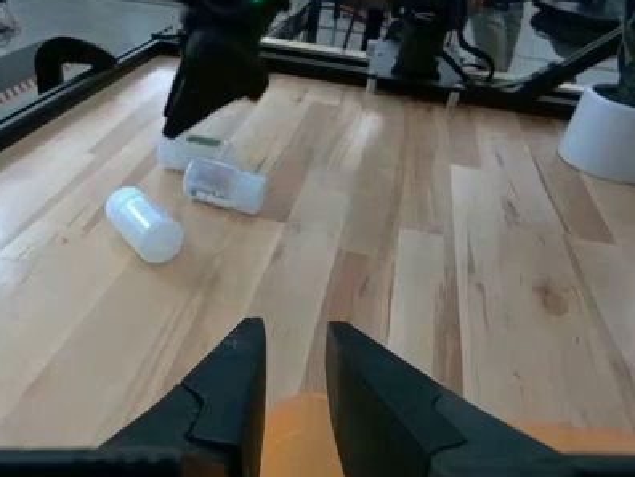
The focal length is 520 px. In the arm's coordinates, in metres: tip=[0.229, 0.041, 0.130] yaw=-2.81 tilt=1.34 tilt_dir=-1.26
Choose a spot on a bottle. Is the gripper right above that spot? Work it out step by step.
Bottle: at (145, 224)
Spot straight below the gripper: below the picture
Error right in the picture ≈ -0.078 m
Error up in the picture ≈ 0.233 m
Picture right, in the arm's axes = (cos(yaw), sin(yaw)) = (cos(-2.81), sin(-2.81)) = (-0.946, -0.326)
Picture up, in the arm's axes = (-sin(yaw), cos(yaw)) = (0.326, -0.946)
Move = error right × picture right + error up × picture up = -0.078 × (-0.946, -0.326) + 0.233 × (0.326, -0.946) = (0.150, -0.195) m
New position = tip + move = (0.229, 0.041) + (0.150, -0.195) = (0.379, -0.154) m
Distance to move = √(0.150² + (-0.195)²) = 0.246 m
Lined up (within 0.02 m)? 0.246 ≥ 0.02, so no
